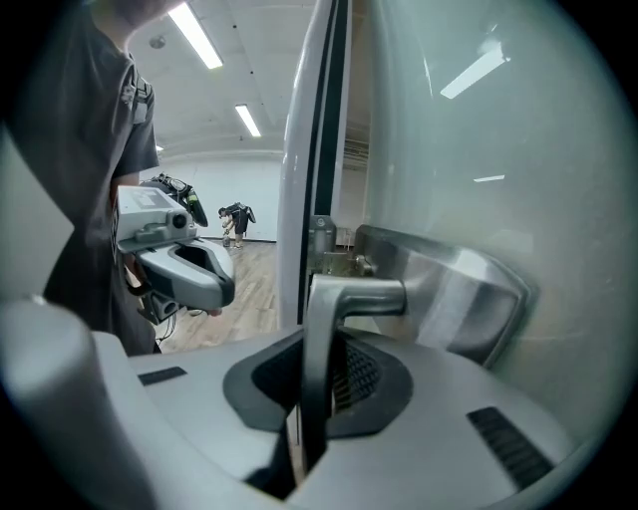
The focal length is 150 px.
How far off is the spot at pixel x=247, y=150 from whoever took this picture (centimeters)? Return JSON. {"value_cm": 430.3}
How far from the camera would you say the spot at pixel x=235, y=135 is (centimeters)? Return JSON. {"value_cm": 394.0}
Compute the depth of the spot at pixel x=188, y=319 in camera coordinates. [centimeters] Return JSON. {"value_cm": 133.3}
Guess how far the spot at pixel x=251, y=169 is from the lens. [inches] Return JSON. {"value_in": 175.4}
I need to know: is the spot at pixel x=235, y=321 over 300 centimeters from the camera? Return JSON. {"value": false}
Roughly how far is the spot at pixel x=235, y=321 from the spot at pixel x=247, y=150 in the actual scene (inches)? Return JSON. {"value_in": 207.6}
